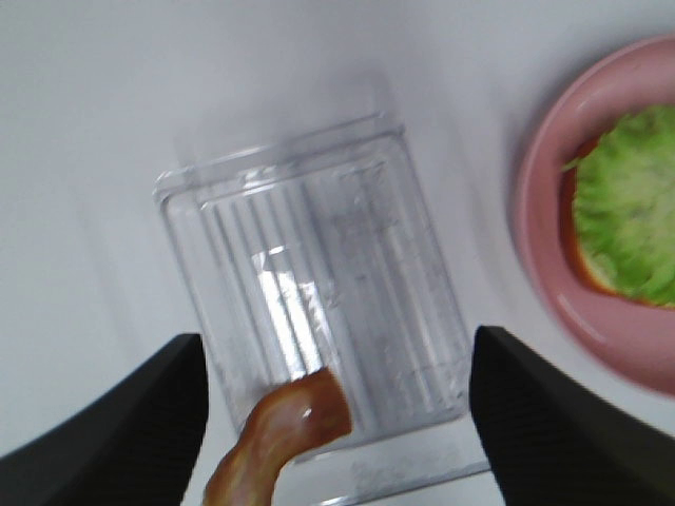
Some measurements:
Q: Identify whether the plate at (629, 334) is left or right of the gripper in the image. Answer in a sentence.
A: With the gripper as reference, the plate sits to the right.
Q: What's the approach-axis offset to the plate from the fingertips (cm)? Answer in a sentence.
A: Counting only the direction the gripper points, the plate is ahead of the jaw tips by 16.5 centimeters.
